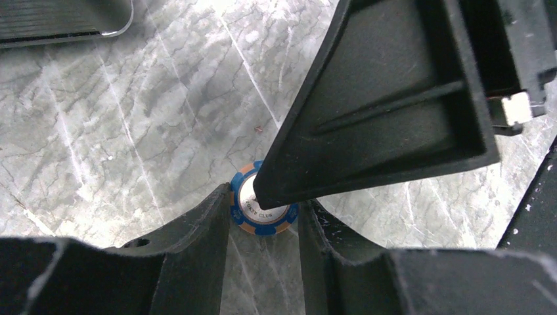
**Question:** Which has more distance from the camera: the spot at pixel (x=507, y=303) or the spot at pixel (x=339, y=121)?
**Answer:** The spot at pixel (x=339, y=121).

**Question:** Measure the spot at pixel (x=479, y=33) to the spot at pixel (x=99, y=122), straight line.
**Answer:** About 17.0 centimetres.

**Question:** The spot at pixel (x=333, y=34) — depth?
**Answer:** About 8.9 centimetres.

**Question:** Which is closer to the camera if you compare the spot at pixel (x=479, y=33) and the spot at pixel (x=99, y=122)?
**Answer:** The spot at pixel (x=479, y=33).

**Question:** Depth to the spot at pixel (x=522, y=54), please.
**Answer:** About 7.9 centimetres.

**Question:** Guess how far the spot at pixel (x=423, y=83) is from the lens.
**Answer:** About 8.6 centimetres.

